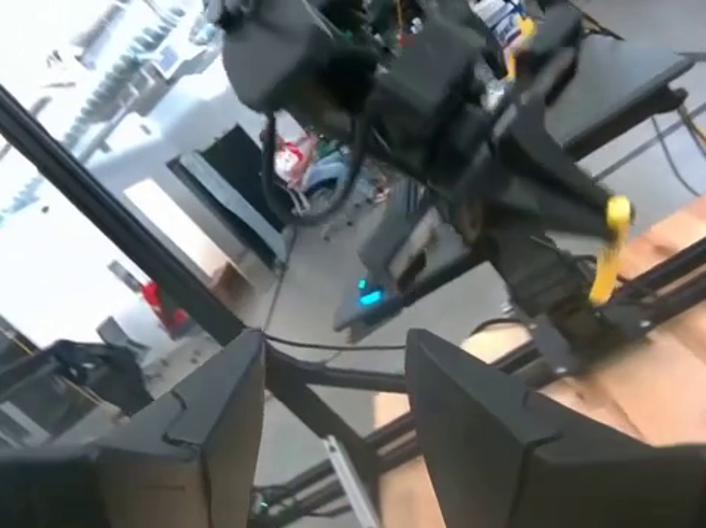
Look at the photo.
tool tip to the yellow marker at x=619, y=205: 20.3 cm.
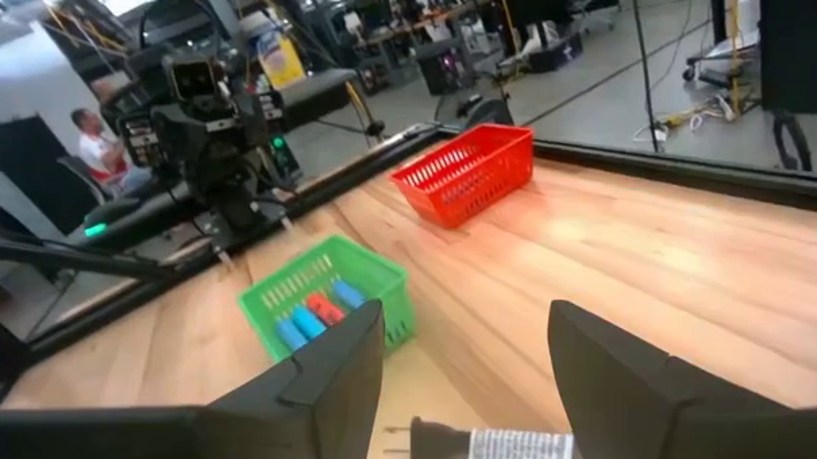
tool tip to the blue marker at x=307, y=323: 31.5 cm.
